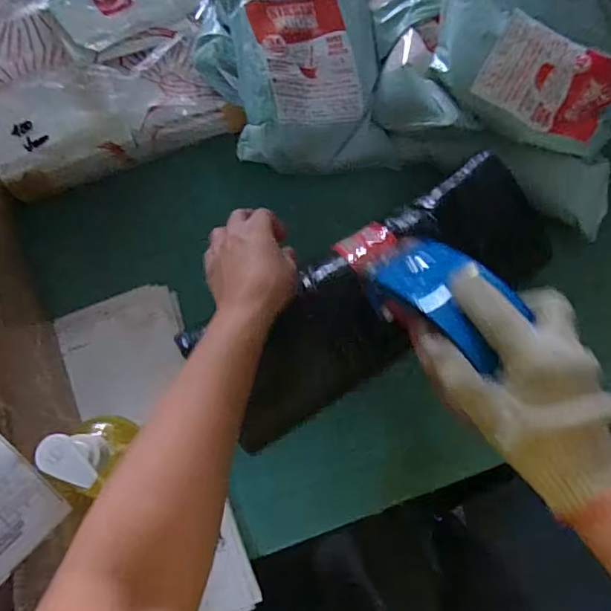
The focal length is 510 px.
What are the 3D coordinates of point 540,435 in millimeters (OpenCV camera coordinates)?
(136, 75, 297)

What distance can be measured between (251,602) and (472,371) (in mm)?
295

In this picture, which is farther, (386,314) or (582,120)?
(582,120)

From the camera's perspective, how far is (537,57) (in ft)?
1.53

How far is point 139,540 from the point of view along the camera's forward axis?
26.3cm

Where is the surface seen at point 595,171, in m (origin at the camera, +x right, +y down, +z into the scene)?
(0.274, -0.126, 0.484)

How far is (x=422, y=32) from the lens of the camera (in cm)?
51.4

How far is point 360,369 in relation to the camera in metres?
0.46

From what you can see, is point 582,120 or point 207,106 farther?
point 207,106

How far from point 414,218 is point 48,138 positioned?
13.98 inches

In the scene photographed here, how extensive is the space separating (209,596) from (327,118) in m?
0.45

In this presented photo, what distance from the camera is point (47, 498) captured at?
0.33 metres

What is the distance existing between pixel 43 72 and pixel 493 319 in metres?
0.48

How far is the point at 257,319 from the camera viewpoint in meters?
0.35

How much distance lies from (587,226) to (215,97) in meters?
0.39

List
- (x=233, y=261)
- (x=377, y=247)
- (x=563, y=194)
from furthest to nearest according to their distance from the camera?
(x=563, y=194), (x=377, y=247), (x=233, y=261)

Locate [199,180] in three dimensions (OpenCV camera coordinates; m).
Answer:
(-0.114, -0.134, 0.555)

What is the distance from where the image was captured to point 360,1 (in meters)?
0.53

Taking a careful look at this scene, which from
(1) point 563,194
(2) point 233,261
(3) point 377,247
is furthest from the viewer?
(1) point 563,194

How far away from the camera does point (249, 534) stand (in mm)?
458

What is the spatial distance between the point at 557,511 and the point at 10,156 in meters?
0.54

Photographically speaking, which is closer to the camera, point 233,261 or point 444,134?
point 233,261

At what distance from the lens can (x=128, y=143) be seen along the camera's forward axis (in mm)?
511
